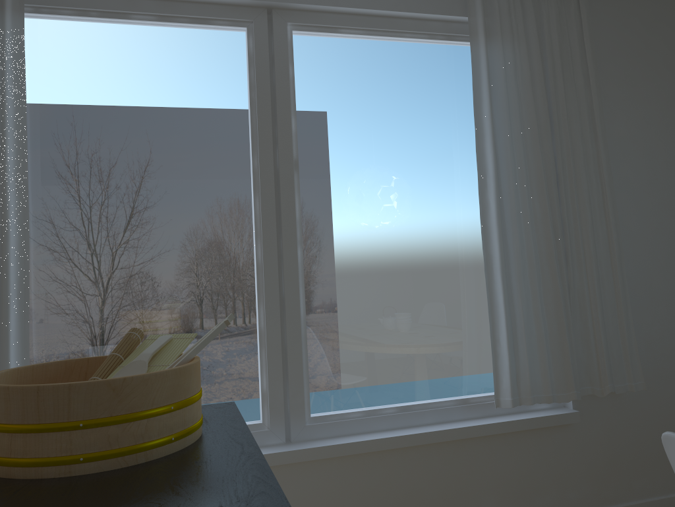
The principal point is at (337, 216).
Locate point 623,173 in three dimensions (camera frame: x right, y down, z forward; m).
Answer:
(1.48, -0.22, 3.02)

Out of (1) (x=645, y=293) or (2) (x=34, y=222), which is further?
(1) (x=645, y=293)

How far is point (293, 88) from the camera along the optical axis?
105 inches

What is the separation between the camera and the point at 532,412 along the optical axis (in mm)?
2764

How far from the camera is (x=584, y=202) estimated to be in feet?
9.29

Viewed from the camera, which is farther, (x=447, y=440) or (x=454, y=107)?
(x=454, y=107)

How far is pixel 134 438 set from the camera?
0.93m

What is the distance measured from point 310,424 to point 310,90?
1489 mm

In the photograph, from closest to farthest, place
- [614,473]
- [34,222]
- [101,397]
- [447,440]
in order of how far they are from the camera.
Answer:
[101,397] < [34,222] < [447,440] < [614,473]

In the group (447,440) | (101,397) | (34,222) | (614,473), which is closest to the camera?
(101,397)

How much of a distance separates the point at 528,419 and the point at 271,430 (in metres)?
1.16

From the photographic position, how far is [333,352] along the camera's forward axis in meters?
2.59

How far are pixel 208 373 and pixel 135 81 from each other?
50.1 inches

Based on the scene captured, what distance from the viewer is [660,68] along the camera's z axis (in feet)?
10.4

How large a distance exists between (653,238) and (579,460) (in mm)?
1179

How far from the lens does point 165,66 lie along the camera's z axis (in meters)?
2.53

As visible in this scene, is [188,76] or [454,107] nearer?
[188,76]

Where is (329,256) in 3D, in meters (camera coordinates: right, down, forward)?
(-0.04, 0.18, 2.64)

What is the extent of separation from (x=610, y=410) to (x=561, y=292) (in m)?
0.68

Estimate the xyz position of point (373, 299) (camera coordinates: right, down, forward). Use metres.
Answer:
(0.16, 0.38, 2.67)

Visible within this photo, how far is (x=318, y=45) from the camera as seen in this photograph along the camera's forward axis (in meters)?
2.74

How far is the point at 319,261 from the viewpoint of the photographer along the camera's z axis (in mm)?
2620

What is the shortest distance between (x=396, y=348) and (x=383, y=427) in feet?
1.13
